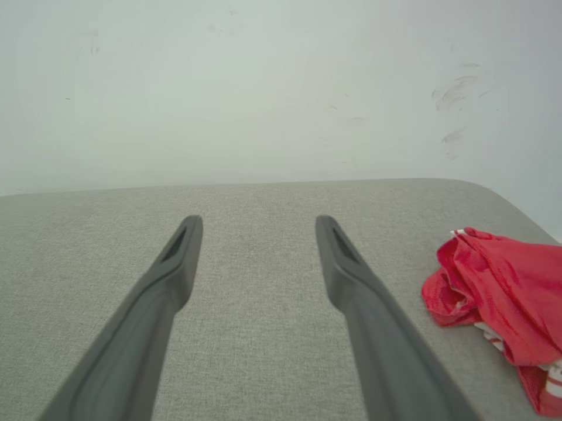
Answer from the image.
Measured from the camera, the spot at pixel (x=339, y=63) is 57 cm away.
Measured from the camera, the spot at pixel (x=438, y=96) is 60 cm away.
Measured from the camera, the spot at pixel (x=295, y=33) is 54 cm away.
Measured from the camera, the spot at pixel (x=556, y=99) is 59 cm away.
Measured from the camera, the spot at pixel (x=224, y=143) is 65 cm away.
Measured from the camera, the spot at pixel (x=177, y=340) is 25 cm away.
